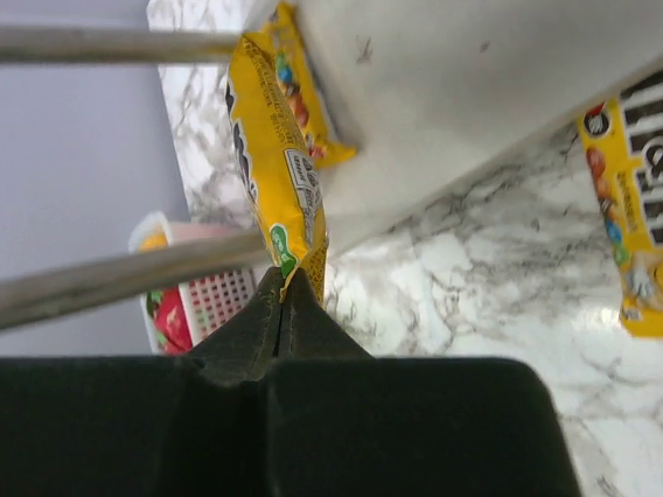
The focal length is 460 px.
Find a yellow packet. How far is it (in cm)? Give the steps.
Position in the image: (276, 165)
Edge pixels: (243, 181), (310, 158)
Size in the image = sqrt((310 - 243)**2 + (181 - 158)**2) = 71 px
Real size ~ 2.3 cm
Distance from the camera = focal length * real size / size in the image = 460 * 2.3 / 71 = 14.9 cm
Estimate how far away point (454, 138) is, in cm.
21.5
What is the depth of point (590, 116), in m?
0.202
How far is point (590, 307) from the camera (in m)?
0.240
